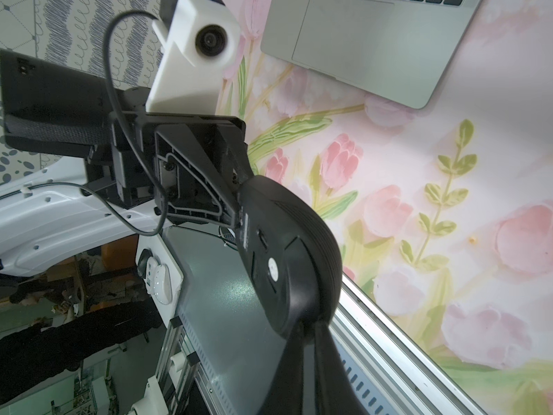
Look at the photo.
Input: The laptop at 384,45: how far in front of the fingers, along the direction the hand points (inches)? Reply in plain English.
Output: Something like 10.4 in.
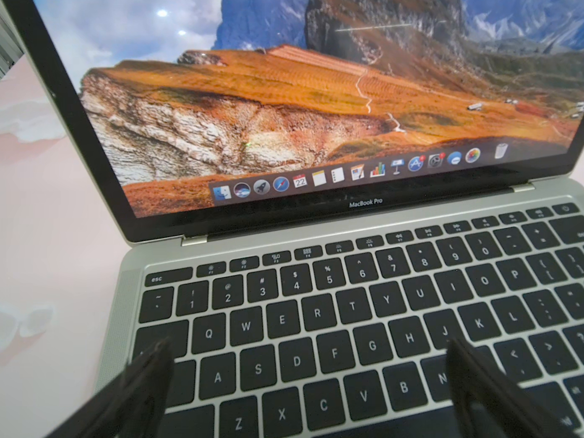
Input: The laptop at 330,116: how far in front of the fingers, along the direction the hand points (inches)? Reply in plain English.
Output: Something like 3.5 in.
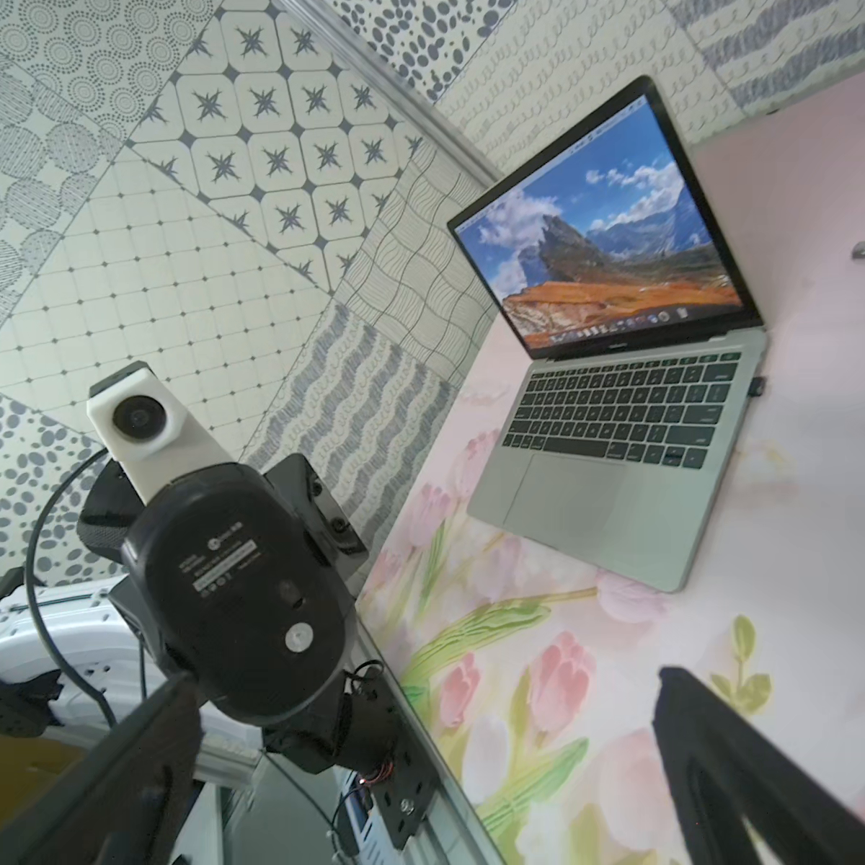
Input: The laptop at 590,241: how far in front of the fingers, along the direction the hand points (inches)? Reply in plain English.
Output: Something like 16.4 in.
